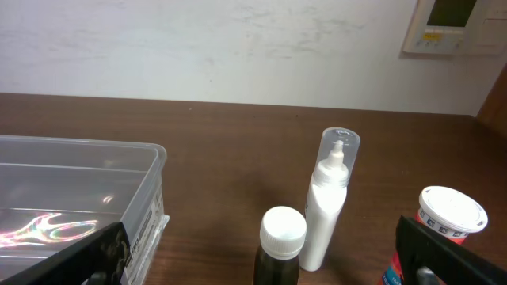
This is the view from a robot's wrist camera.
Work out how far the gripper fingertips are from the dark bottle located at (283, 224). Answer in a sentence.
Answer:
I'd put it at 8 cm.
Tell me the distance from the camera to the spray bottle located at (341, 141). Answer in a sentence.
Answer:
It's 21 cm away.
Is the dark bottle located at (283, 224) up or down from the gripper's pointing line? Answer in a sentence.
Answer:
Move the gripper down.
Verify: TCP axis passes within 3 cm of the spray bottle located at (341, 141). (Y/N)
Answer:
N
